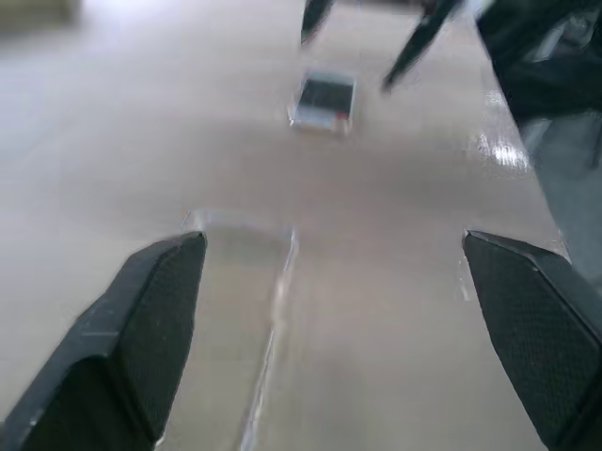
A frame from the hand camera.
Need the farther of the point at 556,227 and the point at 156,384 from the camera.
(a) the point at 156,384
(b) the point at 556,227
(b) the point at 556,227
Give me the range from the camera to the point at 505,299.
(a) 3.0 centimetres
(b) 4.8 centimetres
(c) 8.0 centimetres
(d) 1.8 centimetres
(c) 8.0 centimetres
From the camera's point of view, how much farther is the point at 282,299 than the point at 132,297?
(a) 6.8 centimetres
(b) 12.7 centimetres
(b) 12.7 centimetres
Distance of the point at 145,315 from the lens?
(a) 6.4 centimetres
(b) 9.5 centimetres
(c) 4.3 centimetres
(a) 6.4 centimetres
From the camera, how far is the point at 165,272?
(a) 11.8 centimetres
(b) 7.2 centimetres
(b) 7.2 centimetres
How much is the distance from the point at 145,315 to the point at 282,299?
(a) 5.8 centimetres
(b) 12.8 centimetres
(b) 12.8 centimetres
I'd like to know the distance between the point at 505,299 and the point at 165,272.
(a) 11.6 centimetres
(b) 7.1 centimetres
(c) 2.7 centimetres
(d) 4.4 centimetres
(b) 7.1 centimetres
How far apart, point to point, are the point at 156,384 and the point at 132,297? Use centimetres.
1.8 centimetres
